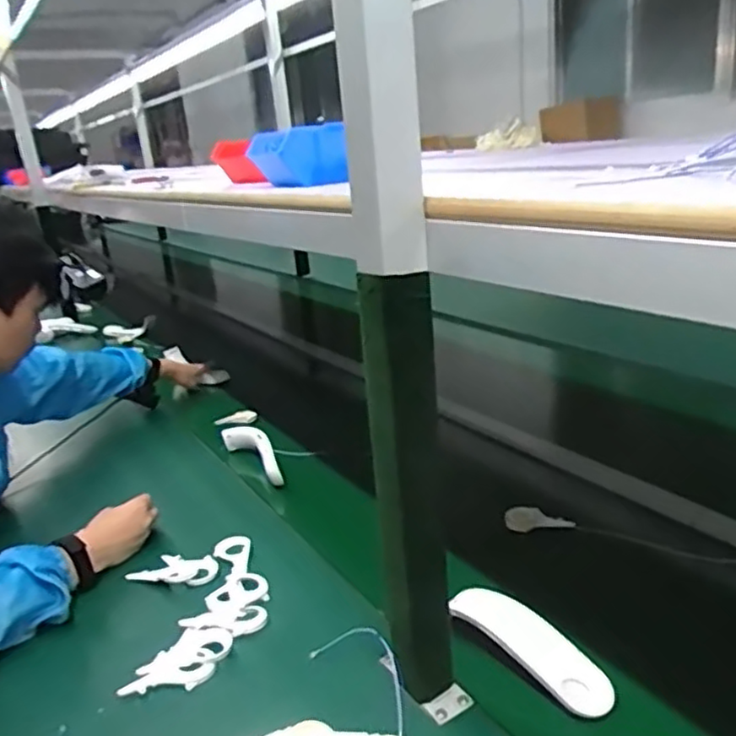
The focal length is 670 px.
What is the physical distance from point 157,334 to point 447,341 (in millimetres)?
1330

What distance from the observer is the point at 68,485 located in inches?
46.27

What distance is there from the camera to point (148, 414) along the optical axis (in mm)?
1364

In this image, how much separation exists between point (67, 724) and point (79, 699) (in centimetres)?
2.6

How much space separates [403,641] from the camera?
0.598 m

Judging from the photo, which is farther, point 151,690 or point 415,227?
point 151,690

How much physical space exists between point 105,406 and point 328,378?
0.852m

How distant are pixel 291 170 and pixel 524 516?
0.537 meters

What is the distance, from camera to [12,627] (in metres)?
0.724

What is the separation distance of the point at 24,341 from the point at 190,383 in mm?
635

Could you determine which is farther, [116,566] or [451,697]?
[116,566]

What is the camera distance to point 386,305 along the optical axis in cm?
51.0

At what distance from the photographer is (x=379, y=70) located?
45.3 centimetres

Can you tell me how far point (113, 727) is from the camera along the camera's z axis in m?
0.629

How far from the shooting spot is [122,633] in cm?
74.2

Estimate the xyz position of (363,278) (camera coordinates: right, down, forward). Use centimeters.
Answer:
(-0.4, -6.9, 51.2)

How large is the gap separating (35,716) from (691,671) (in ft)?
2.426

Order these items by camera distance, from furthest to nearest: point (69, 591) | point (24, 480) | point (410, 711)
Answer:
point (24, 480) → point (69, 591) → point (410, 711)

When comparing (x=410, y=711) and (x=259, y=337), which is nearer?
(x=410, y=711)

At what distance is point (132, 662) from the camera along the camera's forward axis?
68.9cm

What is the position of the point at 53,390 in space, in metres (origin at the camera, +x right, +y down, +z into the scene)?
(-0.551, 0.039, 1.169)

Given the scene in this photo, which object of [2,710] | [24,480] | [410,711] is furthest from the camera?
[24,480]

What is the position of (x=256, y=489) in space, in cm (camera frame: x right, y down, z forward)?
(-20.2, 21.9, 120.7)
